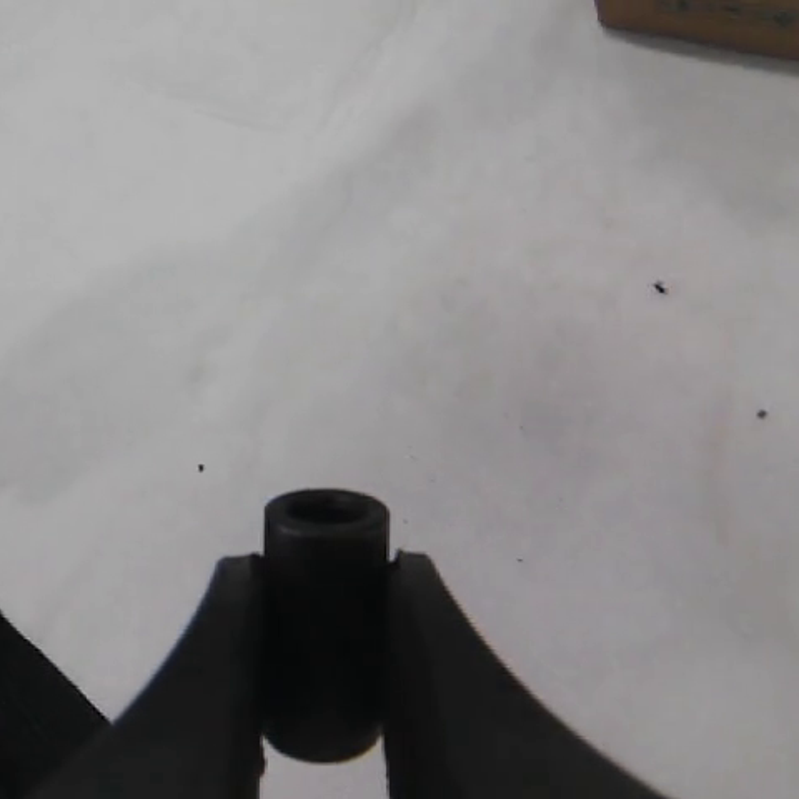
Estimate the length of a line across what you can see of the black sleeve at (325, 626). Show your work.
Actual size ≈ 3.6 cm
Edges: (325, 490), (325, 761)
Apparent size = 761 − 490 = 271 px
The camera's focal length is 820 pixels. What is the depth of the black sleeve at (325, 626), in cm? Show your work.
Distance from the camera = focal length × actual size / apparent size = 820 × 3.6 / 271 = 10.9 cm
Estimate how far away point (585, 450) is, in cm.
34.1
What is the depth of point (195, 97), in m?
0.532
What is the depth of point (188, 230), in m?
0.488
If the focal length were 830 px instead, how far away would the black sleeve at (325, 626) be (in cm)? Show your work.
Distance from the camera = focal length × actual size / apparent size = 830 × 3.6 / 271 = 11.0 cm
